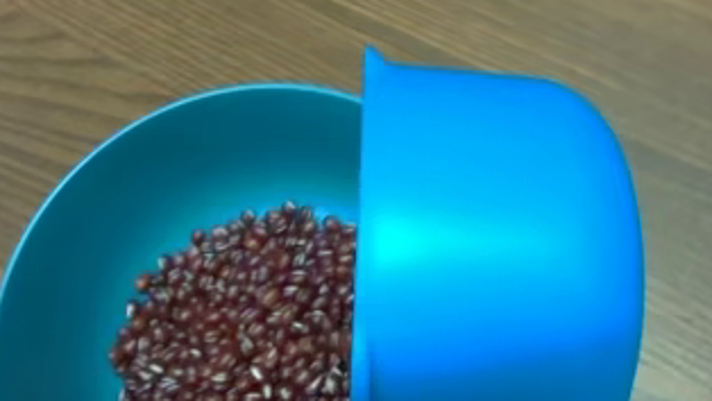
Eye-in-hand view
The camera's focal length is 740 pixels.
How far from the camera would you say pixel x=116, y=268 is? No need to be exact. Approximately 29 cm
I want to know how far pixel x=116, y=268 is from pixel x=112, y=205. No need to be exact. Approximately 3 cm
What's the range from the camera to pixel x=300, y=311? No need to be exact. Approximately 28 cm
